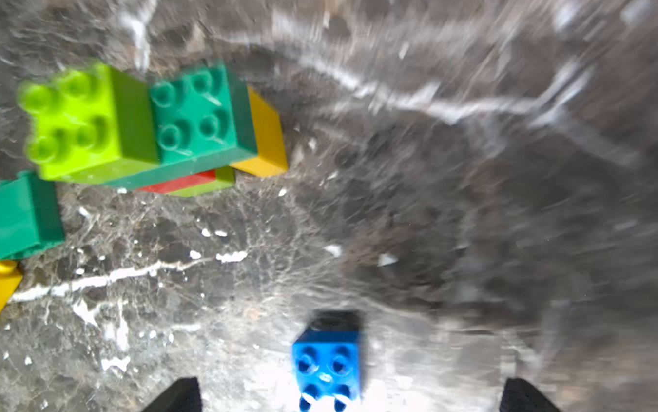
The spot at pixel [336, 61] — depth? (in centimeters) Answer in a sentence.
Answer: The distance from the camera to the spot at pixel [336, 61] is 18cm.
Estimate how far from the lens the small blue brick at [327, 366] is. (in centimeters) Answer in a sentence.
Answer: Seen from the camera, the small blue brick at [327, 366] lies at a depth of 15cm.
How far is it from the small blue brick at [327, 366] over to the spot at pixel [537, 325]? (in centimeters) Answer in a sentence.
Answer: The direct distance between the small blue brick at [327, 366] and the spot at pixel [537, 325] works out to 10cm.
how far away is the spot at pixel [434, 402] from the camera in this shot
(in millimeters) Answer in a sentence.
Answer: Along the camera's viewing axis, the spot at pixel [434, 402] is 161mm out.
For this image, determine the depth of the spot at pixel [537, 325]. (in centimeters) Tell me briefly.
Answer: The spot at pixel [537, 325] is at a depth of 15cm.
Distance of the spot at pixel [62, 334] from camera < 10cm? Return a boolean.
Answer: false
